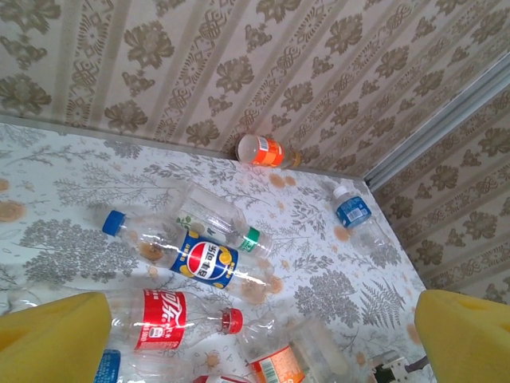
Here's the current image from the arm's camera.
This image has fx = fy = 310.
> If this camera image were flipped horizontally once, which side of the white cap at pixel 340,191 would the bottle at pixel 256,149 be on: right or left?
Right
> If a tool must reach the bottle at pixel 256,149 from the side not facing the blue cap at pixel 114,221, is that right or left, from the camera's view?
Right
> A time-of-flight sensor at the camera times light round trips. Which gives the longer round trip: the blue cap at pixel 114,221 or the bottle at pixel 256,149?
The bottle
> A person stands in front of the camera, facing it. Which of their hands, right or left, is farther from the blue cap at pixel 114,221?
Left
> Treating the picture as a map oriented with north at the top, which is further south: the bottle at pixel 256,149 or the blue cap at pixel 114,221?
The blue cap
